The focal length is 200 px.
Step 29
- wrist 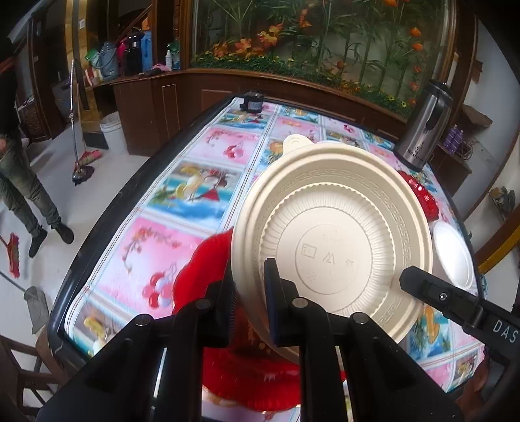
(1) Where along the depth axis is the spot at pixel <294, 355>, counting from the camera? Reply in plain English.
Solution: 8.7 centimetres, roughly.
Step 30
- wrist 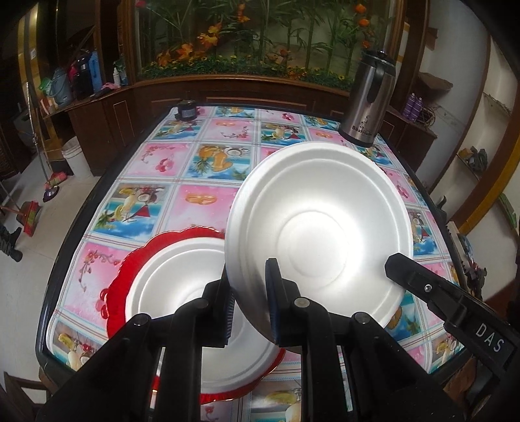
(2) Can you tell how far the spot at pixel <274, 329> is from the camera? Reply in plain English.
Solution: It's about 7.1 centimetres away.
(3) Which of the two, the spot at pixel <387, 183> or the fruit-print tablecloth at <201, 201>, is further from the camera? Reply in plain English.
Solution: The fruit-print tablecloth at <201, 201> is farther.
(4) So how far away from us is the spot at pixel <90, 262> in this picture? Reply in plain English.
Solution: 23.6 centimetres or so.
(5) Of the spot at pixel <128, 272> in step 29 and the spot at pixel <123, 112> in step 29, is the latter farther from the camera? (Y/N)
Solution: Y.
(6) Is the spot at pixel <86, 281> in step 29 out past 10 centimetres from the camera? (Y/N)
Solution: Y.
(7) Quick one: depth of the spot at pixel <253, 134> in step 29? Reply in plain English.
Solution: That's 45.1 centimetres.
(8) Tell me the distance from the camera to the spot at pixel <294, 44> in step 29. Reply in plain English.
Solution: The camera is 91.0 centimetres from the spot at pixel <294, 44> in step 29.
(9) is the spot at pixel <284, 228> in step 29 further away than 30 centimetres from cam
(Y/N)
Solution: N.
